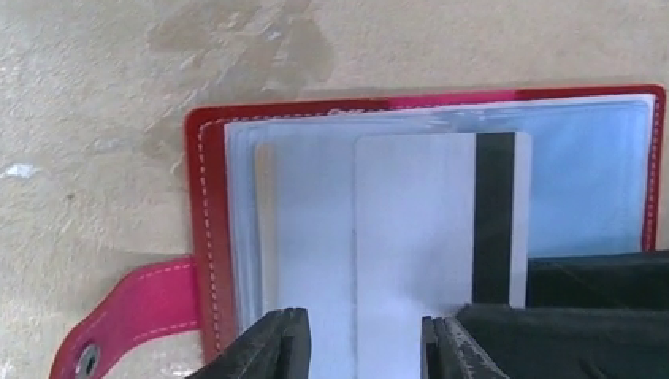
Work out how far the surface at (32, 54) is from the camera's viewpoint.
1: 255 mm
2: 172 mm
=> 2: 172 mm
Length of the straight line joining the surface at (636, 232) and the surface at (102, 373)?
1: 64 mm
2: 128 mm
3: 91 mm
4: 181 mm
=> 4: 181 mm
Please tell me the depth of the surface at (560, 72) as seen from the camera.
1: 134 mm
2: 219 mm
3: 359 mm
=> 2: 219 mm
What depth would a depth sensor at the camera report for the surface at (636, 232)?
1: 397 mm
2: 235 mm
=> 2: 235 mm
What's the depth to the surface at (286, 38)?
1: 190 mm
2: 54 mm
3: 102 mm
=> 1: 190 mm
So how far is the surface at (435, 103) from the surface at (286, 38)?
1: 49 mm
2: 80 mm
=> 1: 49 mm
